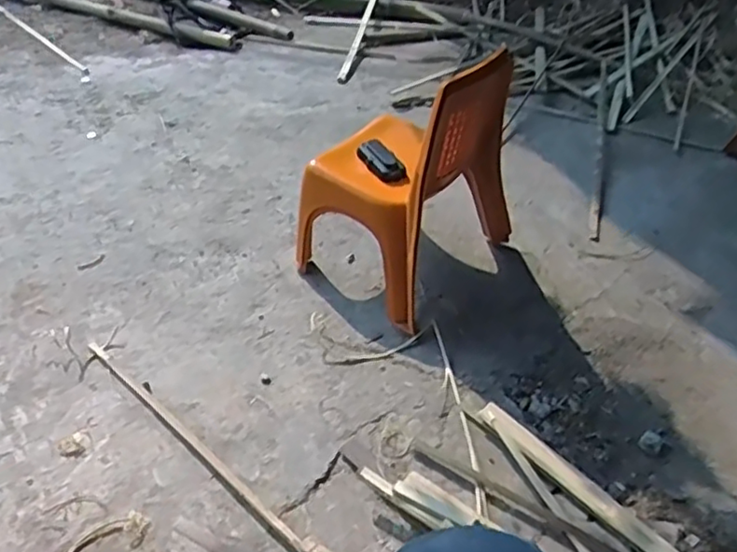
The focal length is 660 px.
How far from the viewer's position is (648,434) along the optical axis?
110.1 cm

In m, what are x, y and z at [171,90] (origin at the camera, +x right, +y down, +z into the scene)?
(-0.615, -0.577, 2.064)

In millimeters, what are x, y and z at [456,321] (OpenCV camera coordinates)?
(161, 83, 1208)

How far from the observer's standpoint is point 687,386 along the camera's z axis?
1211mm

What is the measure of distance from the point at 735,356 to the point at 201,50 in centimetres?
198.2

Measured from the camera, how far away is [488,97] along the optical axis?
3.648ft

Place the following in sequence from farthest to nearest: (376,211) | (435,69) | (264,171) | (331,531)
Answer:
1. (435,69)
2. (264,171)
3. (376,211)
4. (331,531)

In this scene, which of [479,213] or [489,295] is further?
[479,213]

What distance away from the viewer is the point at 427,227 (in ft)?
4.988

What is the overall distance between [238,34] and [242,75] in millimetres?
445

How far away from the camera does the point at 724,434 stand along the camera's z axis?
1129 mm

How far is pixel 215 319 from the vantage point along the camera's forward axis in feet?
3.980

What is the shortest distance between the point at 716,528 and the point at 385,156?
820 mm

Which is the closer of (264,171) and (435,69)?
(264,171)

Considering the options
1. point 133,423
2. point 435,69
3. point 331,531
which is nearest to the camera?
point 331,531

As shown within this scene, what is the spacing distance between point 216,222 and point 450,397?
0.693 m

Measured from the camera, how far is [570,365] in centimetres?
119.0

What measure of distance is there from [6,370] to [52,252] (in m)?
0.340

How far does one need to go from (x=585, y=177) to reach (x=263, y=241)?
1.040 m

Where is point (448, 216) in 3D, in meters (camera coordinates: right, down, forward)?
(0.183, -0.136, 1.520)

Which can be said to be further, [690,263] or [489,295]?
[690,263]

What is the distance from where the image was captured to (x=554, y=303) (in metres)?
1.324

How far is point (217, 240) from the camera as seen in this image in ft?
4.629
